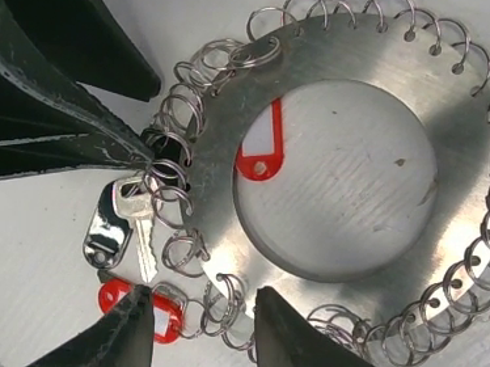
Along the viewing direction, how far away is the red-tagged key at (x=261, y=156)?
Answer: ~233 mm
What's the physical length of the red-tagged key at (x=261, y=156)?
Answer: ~29 mm
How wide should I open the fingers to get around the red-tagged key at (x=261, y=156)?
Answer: ~17 mm
